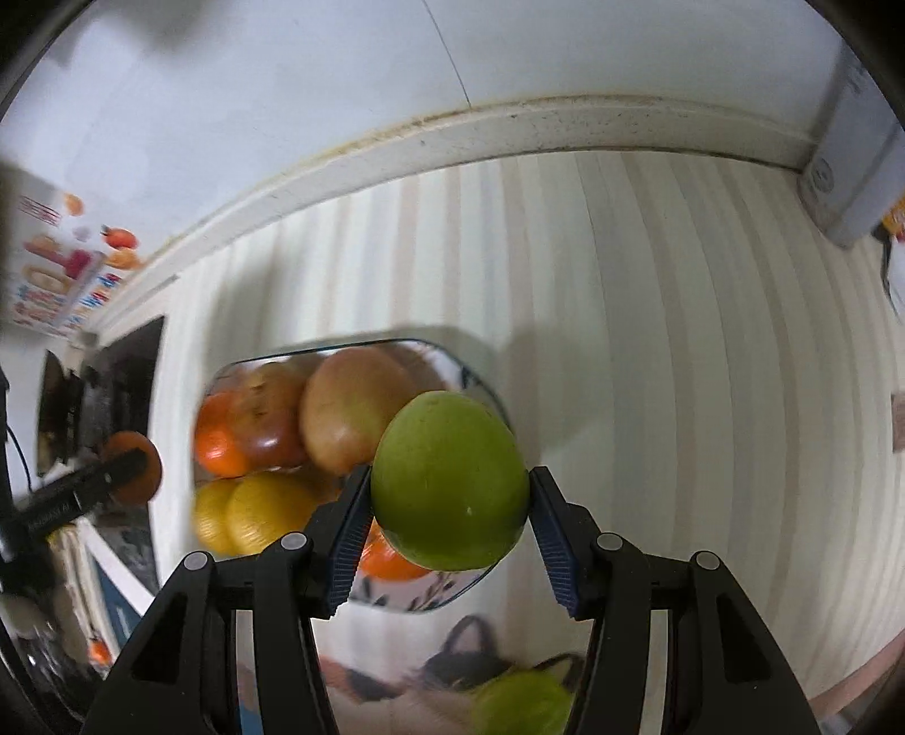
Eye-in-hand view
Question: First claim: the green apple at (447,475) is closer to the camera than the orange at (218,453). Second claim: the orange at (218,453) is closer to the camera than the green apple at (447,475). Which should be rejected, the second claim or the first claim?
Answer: The second claim

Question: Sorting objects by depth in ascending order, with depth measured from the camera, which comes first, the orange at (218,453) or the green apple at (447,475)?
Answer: The green apple

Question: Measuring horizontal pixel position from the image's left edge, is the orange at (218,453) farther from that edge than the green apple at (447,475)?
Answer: No

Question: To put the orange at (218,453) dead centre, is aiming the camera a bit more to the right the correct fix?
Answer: No

